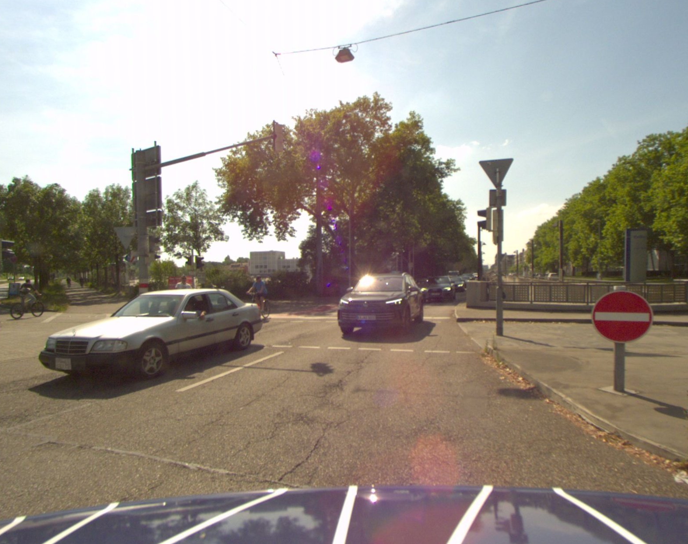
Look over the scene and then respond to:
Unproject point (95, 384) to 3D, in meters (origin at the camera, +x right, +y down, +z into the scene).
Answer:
(-4.21, 1.90, 6.77)

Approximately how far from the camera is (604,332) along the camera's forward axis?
438 cm

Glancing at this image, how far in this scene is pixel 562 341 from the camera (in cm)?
917

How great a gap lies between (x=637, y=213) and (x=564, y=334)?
152ft

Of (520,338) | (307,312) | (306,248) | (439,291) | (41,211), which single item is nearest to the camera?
(520,338)

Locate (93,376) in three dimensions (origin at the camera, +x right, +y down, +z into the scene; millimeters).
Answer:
(-3643, 1525, 5829)

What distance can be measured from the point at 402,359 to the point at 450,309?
11.2m

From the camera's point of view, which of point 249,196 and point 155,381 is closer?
point 155,381

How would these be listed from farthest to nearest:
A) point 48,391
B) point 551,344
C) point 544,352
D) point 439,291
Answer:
point 439,291, point 551,344, point 544,352, point 48,391

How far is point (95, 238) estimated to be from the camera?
32046mm

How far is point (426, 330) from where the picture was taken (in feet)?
38.9

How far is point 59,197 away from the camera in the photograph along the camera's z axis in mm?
27745

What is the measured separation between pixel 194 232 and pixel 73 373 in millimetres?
22545

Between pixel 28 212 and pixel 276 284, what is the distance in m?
16.3

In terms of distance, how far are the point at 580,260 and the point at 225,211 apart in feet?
233

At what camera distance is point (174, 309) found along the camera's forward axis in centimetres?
860

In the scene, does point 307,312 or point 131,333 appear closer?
point 131,333

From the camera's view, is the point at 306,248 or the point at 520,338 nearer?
the point at 520,338

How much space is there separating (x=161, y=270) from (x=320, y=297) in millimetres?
12466

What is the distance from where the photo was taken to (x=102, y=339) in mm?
6133

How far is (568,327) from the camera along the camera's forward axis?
451 inches

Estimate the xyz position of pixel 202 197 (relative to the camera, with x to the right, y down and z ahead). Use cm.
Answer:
(-980, -509, 2804)

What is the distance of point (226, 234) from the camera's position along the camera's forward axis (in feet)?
96.7
